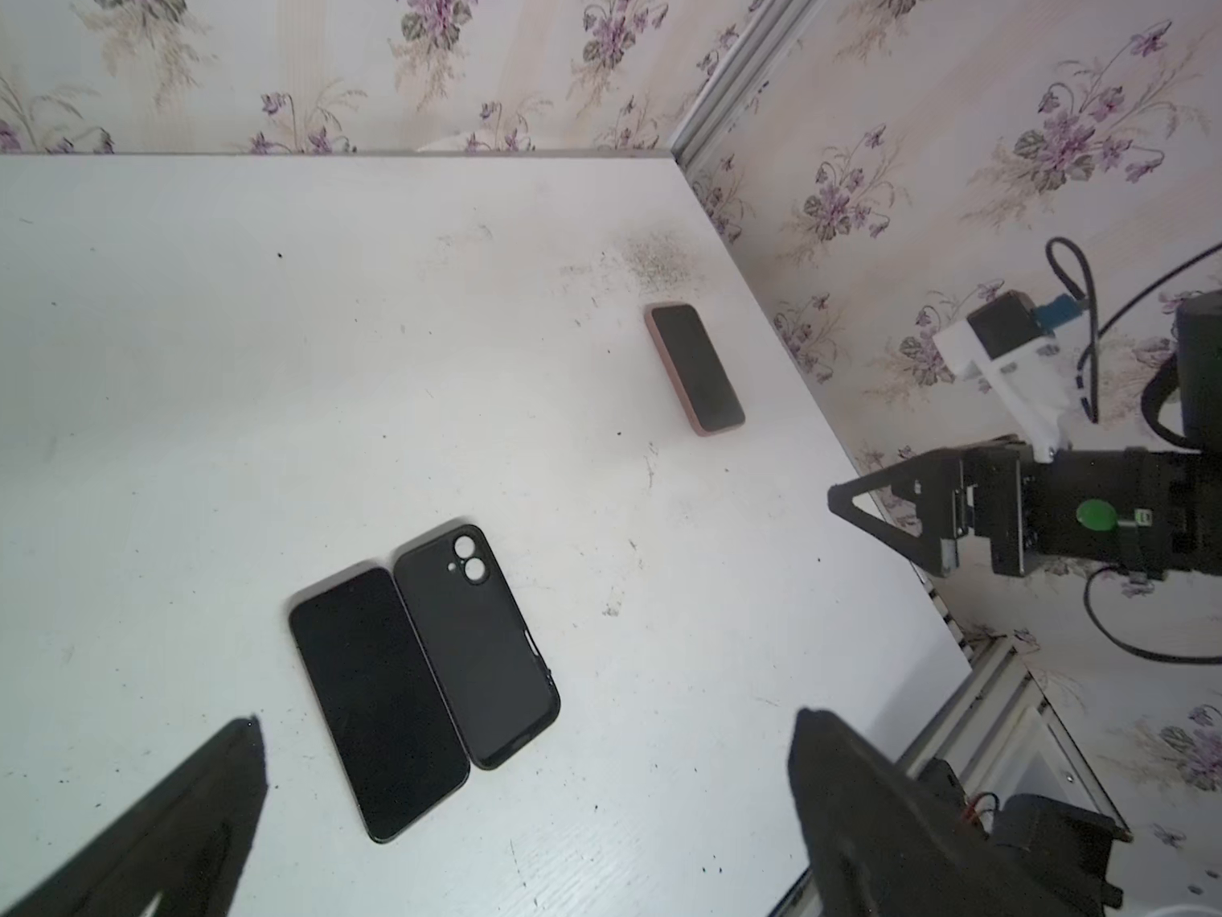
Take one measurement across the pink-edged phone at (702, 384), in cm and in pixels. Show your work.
Actual size ≈ 15.3 cm
Edge pixels: (665, 303), (723, 431)
Size in pixels = √((723 - 665)² + (431 - 303)²) = 141 px
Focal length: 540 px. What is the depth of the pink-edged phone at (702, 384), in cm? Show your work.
Depth = focal length × actual size / size in pixels = 540 × 15.3 / 141 = 58.6 cm
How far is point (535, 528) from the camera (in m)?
0.456
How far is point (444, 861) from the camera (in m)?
0.341
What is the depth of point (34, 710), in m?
0.292
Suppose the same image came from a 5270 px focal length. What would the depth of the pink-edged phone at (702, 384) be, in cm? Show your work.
Depth = focal length × actual size / size in pixels = 5270 × 15.3 / 141 = 571.9 cm
